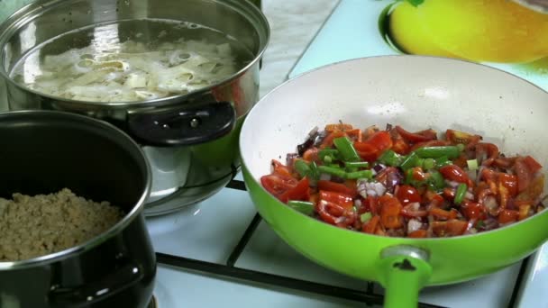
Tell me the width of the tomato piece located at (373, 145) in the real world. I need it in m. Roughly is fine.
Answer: Approx. 0.02m
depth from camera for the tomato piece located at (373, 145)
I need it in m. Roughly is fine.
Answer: Approx. 0.95m
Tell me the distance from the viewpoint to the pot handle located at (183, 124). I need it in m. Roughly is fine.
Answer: Approx. 0.84m
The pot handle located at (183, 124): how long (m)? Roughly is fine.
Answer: Approx. 0.09m
